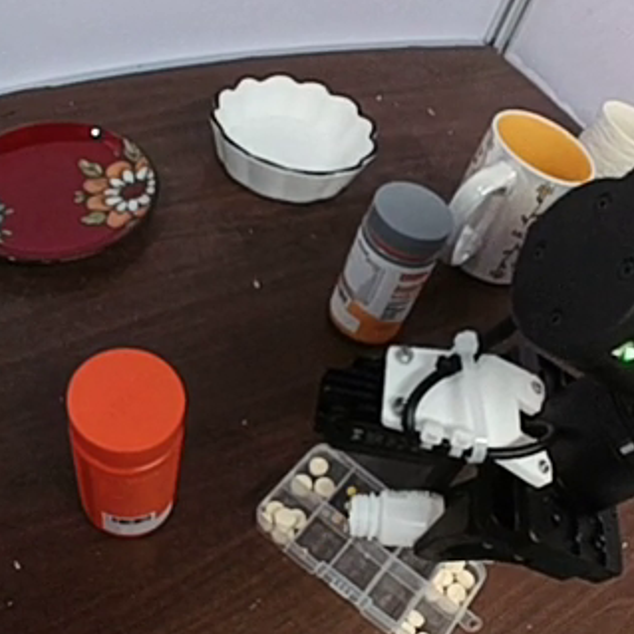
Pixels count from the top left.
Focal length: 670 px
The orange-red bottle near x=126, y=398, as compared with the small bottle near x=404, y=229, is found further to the left in the image.
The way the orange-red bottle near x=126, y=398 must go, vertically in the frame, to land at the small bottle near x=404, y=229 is up.
